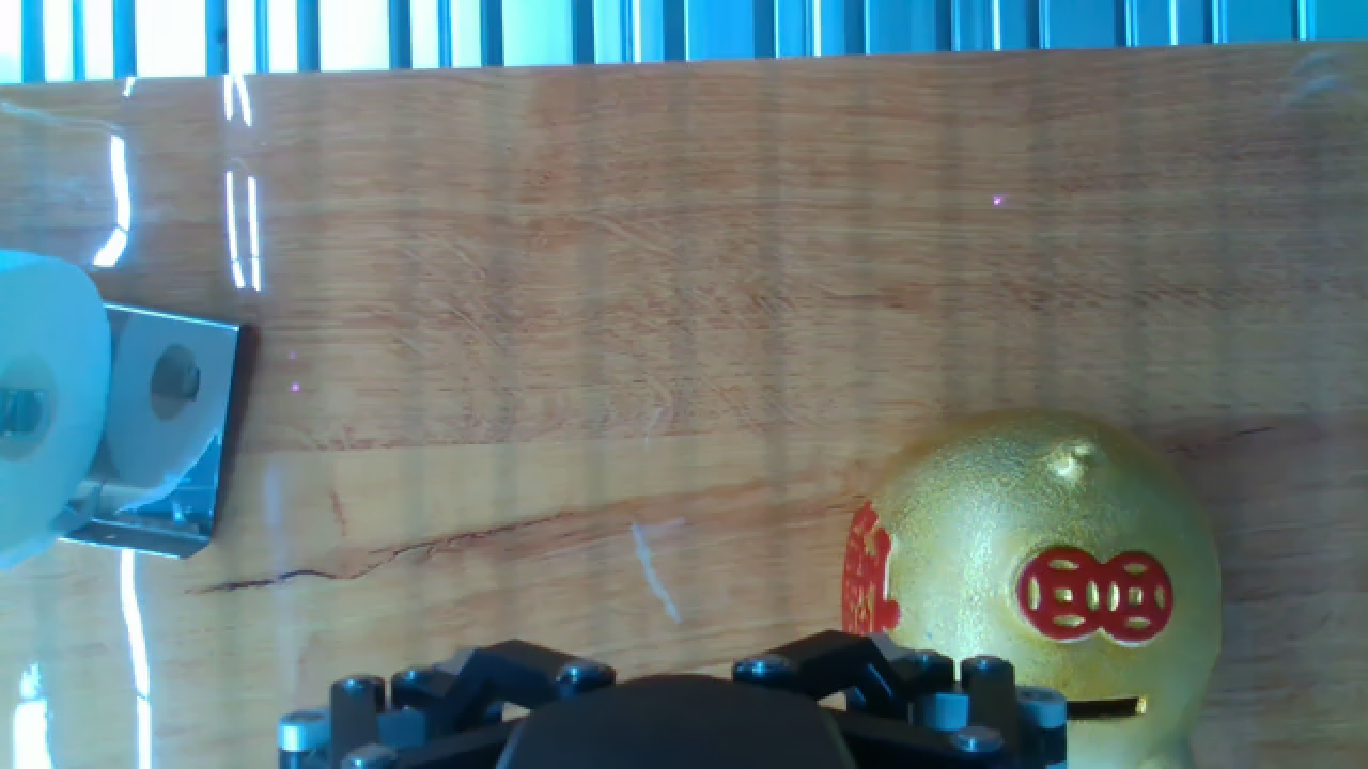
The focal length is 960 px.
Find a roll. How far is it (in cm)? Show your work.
Position in the image: (54, 321)
Edge pixels: (55, 261), (55, 539)
Size in the image = 539 − 261 = 278 px
Actual size ≈ 11.2 cm
Distance from the camera = focal length × actual size ÷ size in the image = 960 × 11.2 ÷ 278 = 38.7 cm
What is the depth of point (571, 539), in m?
0.424
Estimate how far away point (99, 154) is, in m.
0.419
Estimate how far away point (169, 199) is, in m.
0.420
